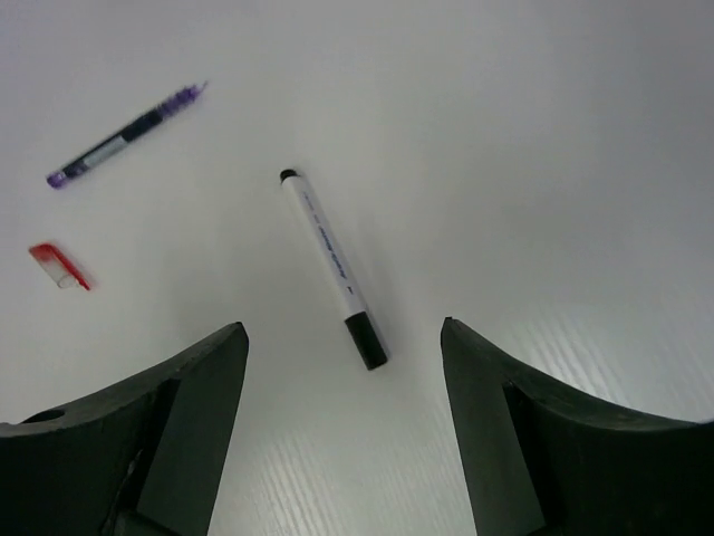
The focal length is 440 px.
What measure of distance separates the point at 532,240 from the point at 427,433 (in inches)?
4.57

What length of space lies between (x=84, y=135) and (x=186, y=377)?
0.878 ft

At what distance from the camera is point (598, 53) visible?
24.0 cm

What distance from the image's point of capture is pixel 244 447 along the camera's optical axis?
0.807ft

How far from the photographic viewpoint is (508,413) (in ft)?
0.27

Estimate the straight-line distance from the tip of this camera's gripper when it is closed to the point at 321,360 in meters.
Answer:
0.10

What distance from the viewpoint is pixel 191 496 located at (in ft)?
0.32

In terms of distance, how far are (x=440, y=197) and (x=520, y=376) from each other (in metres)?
0.17

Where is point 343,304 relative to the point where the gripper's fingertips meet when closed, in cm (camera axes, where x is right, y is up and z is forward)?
(-0.4, 0.1, 9.6)

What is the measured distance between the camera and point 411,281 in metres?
0.24

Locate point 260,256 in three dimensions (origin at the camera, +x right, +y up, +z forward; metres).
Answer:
(-0.058, 0.009, 0.258)

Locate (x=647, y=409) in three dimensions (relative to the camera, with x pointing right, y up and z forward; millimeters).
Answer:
(142, -68, 215)

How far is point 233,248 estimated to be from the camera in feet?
0.86

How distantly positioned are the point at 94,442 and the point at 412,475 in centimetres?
19.7

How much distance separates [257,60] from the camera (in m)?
0.28

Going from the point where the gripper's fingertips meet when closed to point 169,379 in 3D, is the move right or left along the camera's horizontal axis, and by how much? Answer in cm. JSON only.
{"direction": "left", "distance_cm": 3.5}

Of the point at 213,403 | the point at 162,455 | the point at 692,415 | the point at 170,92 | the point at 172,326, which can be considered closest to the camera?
the point at 162,455

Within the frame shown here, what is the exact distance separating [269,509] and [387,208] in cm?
17.9

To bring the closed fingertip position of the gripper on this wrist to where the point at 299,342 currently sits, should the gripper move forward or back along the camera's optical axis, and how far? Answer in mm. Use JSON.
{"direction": "forward", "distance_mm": 99}

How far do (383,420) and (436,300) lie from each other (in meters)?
0.07

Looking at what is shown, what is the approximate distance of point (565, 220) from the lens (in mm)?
233

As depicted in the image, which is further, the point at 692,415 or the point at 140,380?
the point at 692,415

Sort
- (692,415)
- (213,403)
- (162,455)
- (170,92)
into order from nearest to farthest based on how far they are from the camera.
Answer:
(162,455)
(213,403)
(692,415)
(170,92)

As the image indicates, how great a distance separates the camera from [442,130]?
250 millimetres

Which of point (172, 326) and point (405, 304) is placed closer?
point (405, 304)

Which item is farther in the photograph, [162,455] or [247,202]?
[247,202]

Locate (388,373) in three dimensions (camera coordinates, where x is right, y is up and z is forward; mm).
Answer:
(16, -55, 238)
